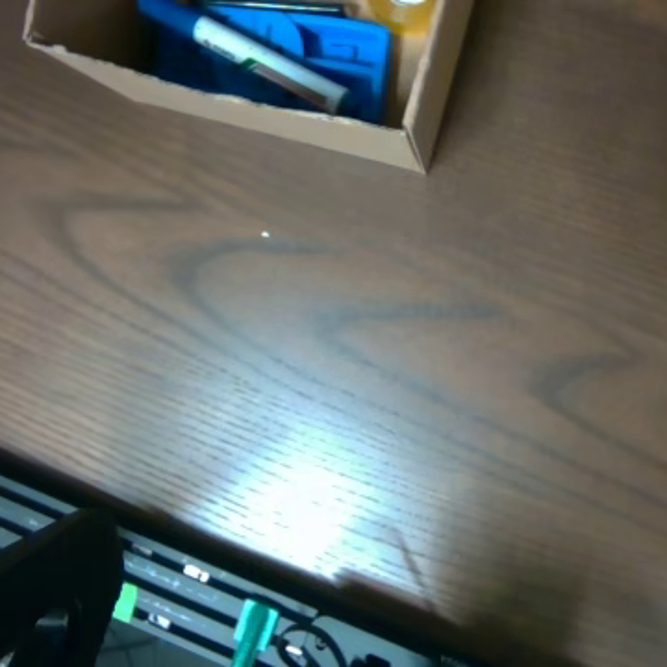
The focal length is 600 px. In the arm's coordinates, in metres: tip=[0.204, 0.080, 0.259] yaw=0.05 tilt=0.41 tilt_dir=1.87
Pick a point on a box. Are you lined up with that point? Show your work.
Box: at (86, 30)
Spot straight below the gripper: (446, 372)
Error right in the picture ≈ -0.187 m
Error up in the picture ≈ 0.185 m
Picture right, in the arm's axes = (cos(yaw), sin(yaw)) = (cos(0.05), sin(0.05)) = (0.999, 0.050)
Picture up, in the arm's axes = (-sin(yaw), cos(yaw)) = (-0.050, 0.999)
Move = error right × picture right + error up × picture up = -0.187 × (0.999, 0.050) + 0.185 × (-0.050, 0.999) = (-0.196, 0.175) m
New position = tip + move = (0.204, 0.080) + (-0.196, 0.175) = (0.008, 0.255) m
Distance to move = √((-0.196)² + 0.175²) = 0.263 m
Lined up (within 0.02 m)? 0.263 ≥ 0.02, so no
